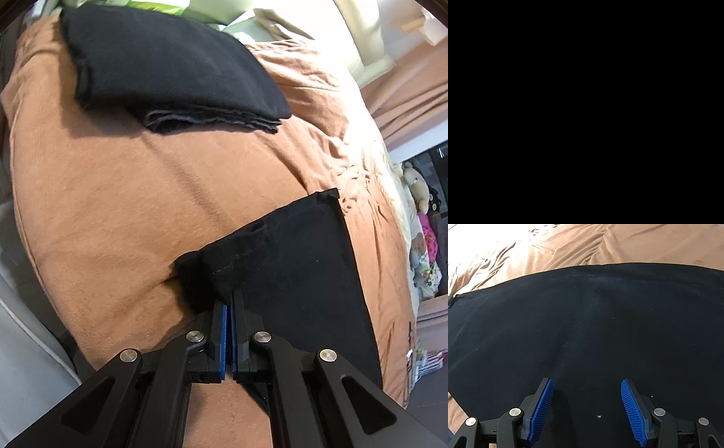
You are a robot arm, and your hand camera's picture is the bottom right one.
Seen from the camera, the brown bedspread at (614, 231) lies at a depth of 38.0 cm.
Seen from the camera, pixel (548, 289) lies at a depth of 25.6 cm.
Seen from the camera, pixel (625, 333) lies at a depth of 15.6 cm.
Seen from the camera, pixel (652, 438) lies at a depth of 6.0 cm.
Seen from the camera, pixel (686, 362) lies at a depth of 11.9 cm.
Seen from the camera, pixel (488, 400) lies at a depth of 15.0 cm.
